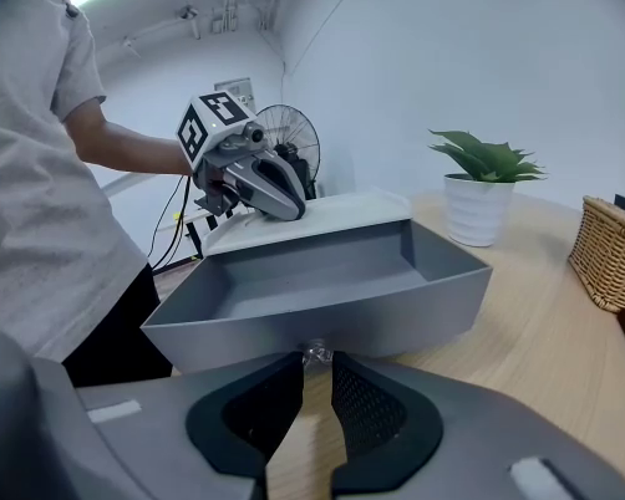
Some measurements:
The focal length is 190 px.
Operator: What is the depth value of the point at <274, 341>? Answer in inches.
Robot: 4.5 inches.
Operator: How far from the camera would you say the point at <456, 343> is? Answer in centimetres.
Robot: Looks like 11.4 centimetres.
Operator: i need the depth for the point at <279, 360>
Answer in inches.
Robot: 3.5 inches.
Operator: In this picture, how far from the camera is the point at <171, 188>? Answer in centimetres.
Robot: Maybe 214.0 centimetres.
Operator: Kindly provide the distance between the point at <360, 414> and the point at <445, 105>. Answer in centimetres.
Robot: My estimate is 107.4 centimetres.
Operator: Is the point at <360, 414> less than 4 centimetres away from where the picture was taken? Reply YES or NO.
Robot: NO
